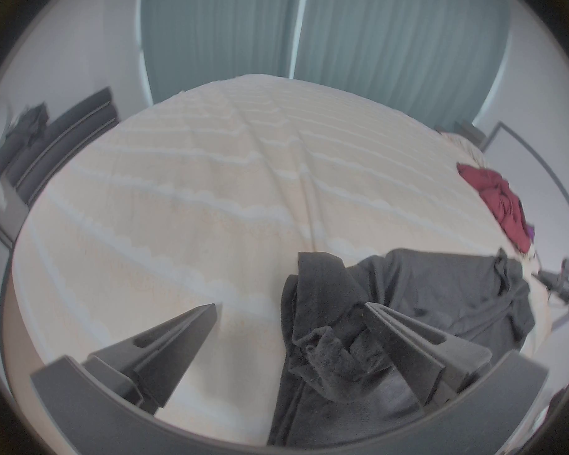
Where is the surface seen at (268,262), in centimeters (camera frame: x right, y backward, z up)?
(-1.3, -12.6, -2.8)

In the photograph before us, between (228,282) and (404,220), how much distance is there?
0.219 meters

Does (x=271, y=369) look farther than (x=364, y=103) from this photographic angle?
No

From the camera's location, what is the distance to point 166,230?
132 millimetres

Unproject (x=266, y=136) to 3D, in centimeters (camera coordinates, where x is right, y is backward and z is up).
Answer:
(-3.2, -25.2, 15.4)

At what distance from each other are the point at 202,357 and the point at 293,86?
3.083ft

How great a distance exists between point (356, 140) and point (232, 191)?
0.291 m

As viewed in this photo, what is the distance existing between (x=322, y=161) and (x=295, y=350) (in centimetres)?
23.0

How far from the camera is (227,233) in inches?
5.45

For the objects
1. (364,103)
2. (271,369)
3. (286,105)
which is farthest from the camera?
(364,103)

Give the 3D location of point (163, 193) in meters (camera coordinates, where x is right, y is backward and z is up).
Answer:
(-0.138, -0.157, 0.038)

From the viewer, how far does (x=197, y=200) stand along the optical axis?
0.513 feet

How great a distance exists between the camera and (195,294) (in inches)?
4.15

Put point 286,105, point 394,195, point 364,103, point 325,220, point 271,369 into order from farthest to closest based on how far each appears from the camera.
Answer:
point 364,103
point 286,105
point 394,195
point 325,220
point 271,369

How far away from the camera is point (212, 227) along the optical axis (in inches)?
5.51

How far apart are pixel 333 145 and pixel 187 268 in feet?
0.954

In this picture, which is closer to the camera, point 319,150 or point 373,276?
point 373,276

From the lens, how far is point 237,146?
22.2 cm

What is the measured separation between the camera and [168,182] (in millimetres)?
168

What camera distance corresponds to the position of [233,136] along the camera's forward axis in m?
0.240

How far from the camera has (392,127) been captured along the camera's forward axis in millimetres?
464

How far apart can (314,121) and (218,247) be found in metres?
0.352

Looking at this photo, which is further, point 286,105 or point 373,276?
point 286,105
